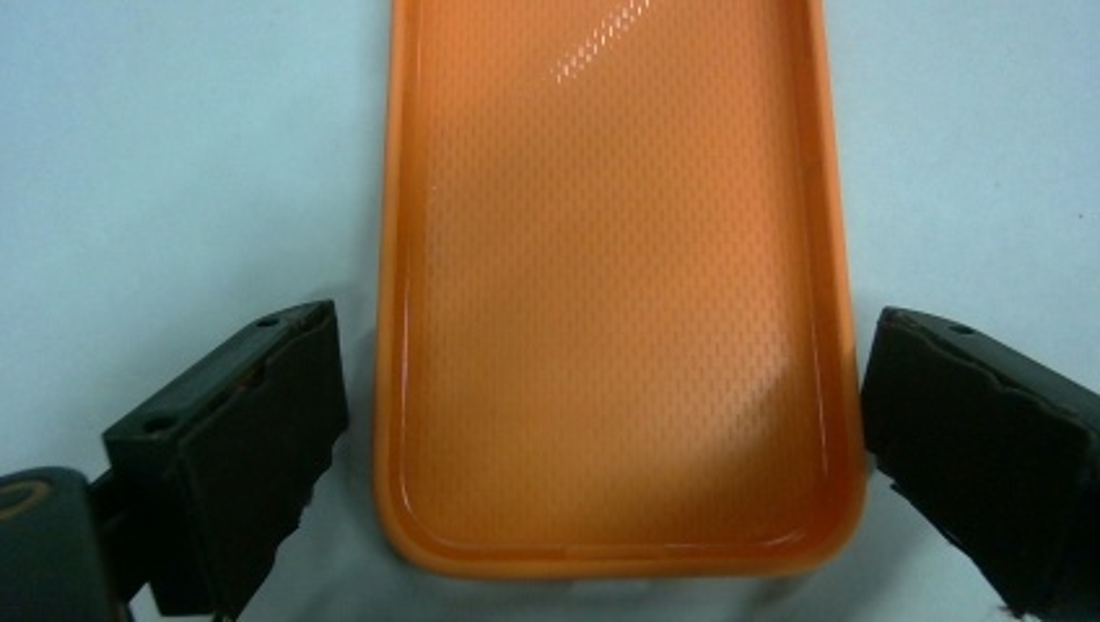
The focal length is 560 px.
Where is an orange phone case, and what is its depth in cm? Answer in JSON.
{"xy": [621, 434], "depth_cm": 9.4}
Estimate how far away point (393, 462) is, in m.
0.091
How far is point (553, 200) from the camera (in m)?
0.101
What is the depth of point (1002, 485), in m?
0.064
